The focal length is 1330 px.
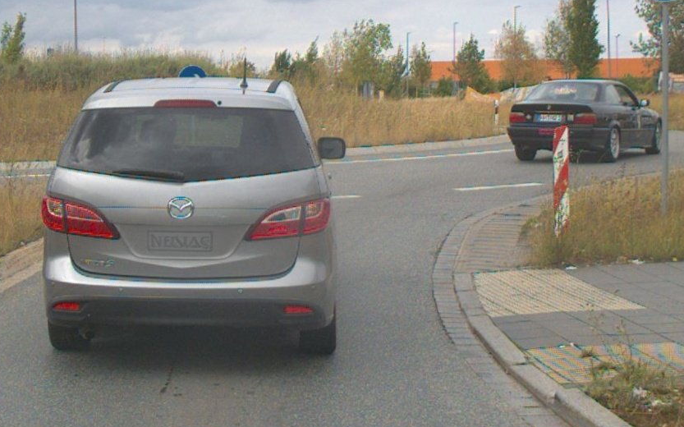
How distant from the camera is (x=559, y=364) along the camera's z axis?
7576 mm

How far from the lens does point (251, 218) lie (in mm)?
7161

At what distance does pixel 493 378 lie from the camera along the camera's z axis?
7.55m

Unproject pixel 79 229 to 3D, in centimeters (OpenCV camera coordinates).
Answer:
(-143, 9, 718)

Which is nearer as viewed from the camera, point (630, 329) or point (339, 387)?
point (339, 387)

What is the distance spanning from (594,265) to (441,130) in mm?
17120

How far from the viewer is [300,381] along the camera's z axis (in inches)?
281

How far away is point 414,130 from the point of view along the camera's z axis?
96.4ft

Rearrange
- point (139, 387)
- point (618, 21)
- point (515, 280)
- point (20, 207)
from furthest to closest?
point (618, 21)
point (20, 207)
point (515, 280)
point (139, 387)

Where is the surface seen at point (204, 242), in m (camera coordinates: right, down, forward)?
(-0.74, 0.15, 7.14)

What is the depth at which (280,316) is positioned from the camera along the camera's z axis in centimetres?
717

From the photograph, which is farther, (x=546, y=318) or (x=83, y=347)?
(x=546, y=318)

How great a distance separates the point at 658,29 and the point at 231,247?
200ft

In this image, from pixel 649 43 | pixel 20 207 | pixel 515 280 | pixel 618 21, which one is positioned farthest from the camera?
pixel 649 43

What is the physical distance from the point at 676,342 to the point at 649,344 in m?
0.24

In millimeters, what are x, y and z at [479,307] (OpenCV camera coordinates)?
(964, 625, 9646)

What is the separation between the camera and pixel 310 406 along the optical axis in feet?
22.6

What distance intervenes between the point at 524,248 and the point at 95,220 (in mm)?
6505

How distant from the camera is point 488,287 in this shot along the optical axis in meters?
10.6

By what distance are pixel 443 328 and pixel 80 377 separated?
107 inches

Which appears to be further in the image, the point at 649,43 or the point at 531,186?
the point at 649,43

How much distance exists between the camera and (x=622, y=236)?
12094 millimetres

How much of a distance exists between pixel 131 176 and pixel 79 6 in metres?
55.1
